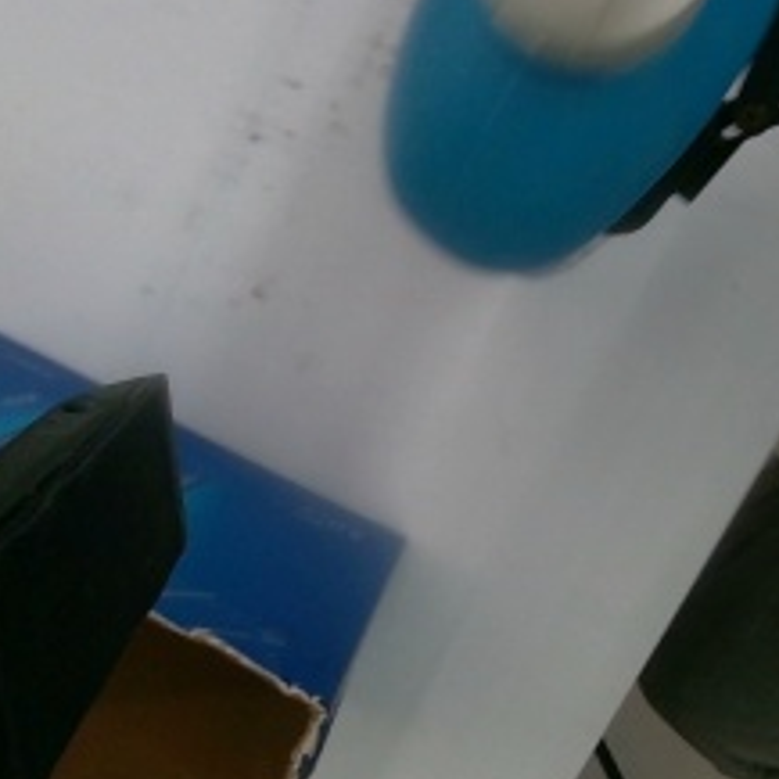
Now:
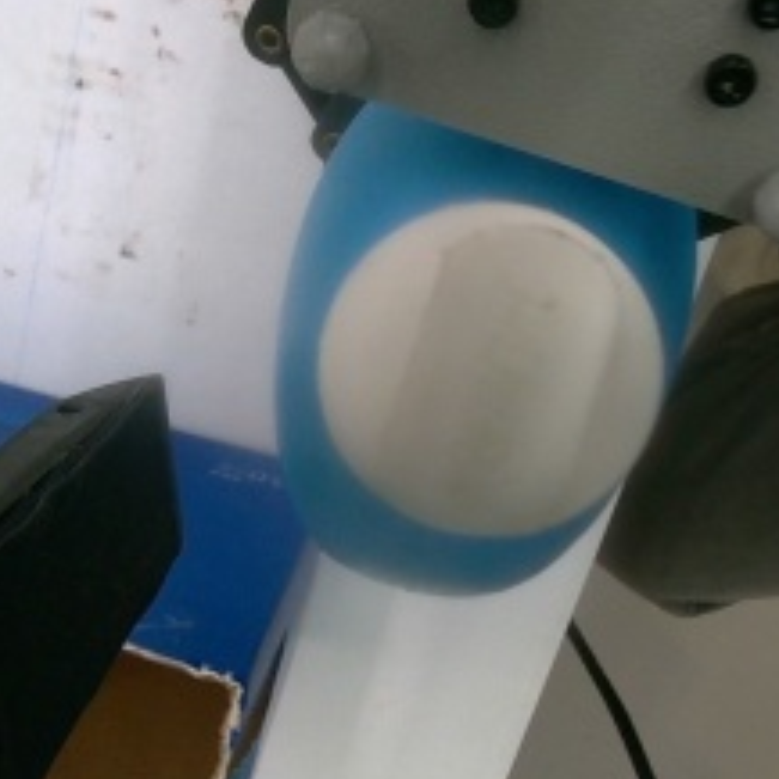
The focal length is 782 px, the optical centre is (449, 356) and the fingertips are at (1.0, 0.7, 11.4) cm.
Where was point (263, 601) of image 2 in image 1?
[347, 633]
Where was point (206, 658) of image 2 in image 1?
[296, 677]
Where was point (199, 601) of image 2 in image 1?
[291, 623]
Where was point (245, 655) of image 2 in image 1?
[331, 681]
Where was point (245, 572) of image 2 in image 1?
[331, 604]
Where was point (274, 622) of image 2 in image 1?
[356, 658]
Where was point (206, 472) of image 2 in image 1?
[287, 512]
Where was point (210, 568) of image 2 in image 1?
[298, 597]
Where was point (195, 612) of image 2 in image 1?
[287, 632]
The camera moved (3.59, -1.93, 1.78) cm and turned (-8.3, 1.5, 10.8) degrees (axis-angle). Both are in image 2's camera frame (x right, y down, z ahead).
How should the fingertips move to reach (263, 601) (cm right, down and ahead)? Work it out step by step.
In image 1: (347, 633)
Lens distortion: small
Without the rotation = (347, 633) rotated by (8.3, -1.5, -10.8) degrees = (372, 527)
Parallax in x = 372 - 263 = 109 px
Pixels from centre = 372 - 449 = -77 px
Depth = (focal length · move right - pixels from centre · move ahead) / parallax = (782 · 3.59 - (-77) · 1.78) / 109 = (2807.38 - (-137.06)) / 109 = 2944.44 / 109 = 27.0 cm
Right of the camera = (x - centre x) · depth / focal length = (263 - 449) · 27.0 / 782 = -6.4 cm
Down from the camera = (y - centre y) · depth / focal length = (601 - 356) · 27.0 / 782 = 8.5 cm
Offset = (right, down, depth) - fingertips = (-6.4, 8.5, 27.0) - (1.0, 0.7, 11.4) = (-7.4, 7.8, 15.6) cm
Between the fingers? no
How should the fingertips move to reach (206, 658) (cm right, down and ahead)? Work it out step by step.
In image 1: (296, 677)
Lens distortion: small
Without the rotation = (296, 677) rotated by (8.3, -1.5, -10.8) degrees = (333, 576)
Parallax in x = 333 - 206 = 127 px
Pixels from centre = 333 - 449 = -116 px
Depth = (focal length · move right - pixels from centre · move ahead) / parallax = (782 · 3.59 - (-116) · 1.78) / 127 = (2807.38 - (-206.48)) / 127 = 3013.86 / 127 = 23.7 cm
Right of the camera = (x - centre x) · depth / focal length = (206 - 449) · 23.7 / 782 = -7.4 cm
Down from the camera = (y - centre y) · depth / focal length = (658 - 356) · 23.7 / 782 = 9.2 cm
Offset = (right, down, depth) - fingertips = (-7.4, 9.2, 23.7) - (1.0, 0.7, 11.4) = (-8.4, 8.5, 12.3) cm
Between the fingers? no
